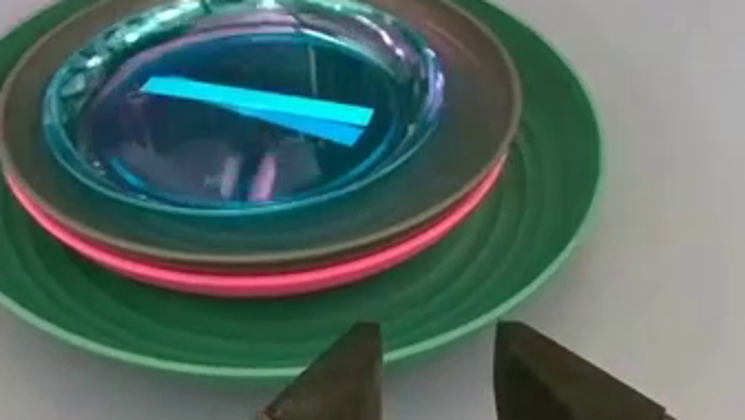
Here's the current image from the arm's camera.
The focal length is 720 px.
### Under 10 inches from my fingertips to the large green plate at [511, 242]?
Yes

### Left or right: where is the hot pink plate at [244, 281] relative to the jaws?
Left

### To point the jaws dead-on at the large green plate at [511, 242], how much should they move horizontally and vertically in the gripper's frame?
Right: 1.5 inches and down: 1.4 inches

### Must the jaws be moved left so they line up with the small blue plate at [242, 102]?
Yes

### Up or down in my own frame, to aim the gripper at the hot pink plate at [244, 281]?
Down

